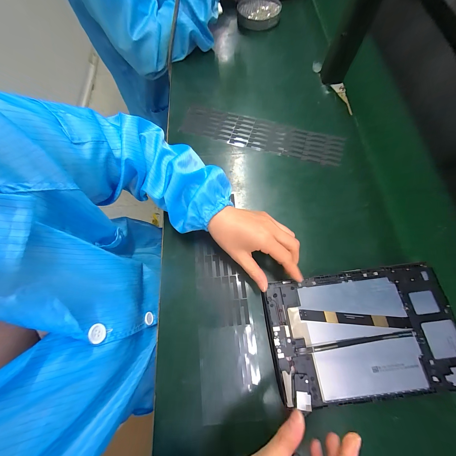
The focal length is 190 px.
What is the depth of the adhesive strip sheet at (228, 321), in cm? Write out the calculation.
Edges: (212, 242), (221, 424)
True size: about 27.6 cm
Apparent size = sqrt((221 - 212)^2 + (424 - 242)^2) = 182 px
Distance from the camera = focal length * true size / apparent size = 190 * 27.6 / 182 = 28.8 cm
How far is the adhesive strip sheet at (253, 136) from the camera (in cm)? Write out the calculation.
Edges: (184, 119), (343, 153)
True size: about 33.9 cm
Apparent size = sqrt((343 - 184)^2 + (153 - 119)^2) = 163 px
Distance from the camera = focal length * true size / apparent size = 190 * 33.9 / 163 = 39.5 cm
